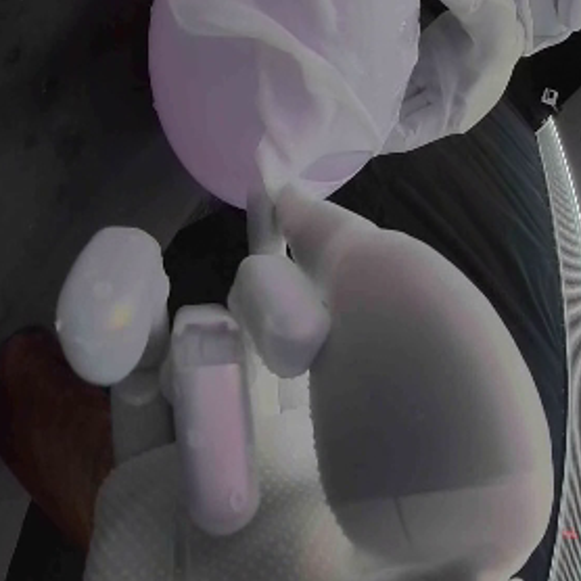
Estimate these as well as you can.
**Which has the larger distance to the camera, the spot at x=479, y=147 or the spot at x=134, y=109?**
the spot at x=479, y=147

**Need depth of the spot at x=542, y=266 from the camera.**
about 116.6 centimeters

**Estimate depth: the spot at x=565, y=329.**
about 108.2 centimeters

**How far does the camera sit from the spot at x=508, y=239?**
about 110.9 centimeters

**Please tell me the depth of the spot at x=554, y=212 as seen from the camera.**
about 145.3 centimeters

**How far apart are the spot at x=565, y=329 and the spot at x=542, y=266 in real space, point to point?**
about 32.3 centimeters

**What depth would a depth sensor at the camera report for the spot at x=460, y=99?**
about 18.3 centimeters

